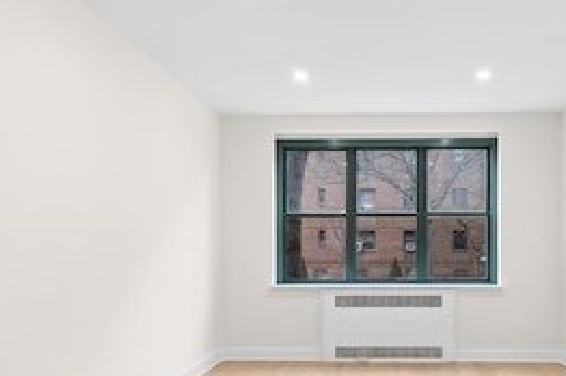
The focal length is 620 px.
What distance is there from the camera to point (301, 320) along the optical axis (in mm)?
6256

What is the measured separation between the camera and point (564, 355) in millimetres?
5622

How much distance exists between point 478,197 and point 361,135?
4.61 ft

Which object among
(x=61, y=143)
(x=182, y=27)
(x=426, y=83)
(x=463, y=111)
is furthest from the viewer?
(x=463, y=111)

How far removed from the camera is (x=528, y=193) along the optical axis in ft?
19.8

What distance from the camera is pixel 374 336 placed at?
6056mm

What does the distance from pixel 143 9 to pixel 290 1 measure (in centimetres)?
87

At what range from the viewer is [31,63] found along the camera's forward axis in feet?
10.7

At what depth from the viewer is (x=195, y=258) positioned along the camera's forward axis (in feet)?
18.3

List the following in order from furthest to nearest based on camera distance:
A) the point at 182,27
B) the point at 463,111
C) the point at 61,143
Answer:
1. the point at 463,111
2. the point at 182,27
3. the point at 61,143

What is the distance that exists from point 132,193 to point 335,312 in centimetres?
267

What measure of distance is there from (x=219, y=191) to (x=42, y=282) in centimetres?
331

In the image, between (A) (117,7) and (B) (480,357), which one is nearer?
(A) (117,7)

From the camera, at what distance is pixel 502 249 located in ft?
19.8

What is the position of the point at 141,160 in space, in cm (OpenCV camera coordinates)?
(-94, -15, 452)

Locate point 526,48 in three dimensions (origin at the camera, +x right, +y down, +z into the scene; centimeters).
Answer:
(169, -94, 426)

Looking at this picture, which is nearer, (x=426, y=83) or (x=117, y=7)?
(x=117, y=7)

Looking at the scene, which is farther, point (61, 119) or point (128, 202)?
point (128, 202)

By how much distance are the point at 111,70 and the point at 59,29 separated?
1.89 feet

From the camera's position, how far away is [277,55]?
459 centimetres

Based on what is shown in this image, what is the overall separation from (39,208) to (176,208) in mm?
1959

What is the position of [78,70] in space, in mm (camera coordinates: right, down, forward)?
(-1078, -608, 3714)

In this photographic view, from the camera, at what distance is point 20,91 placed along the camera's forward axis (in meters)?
3.16
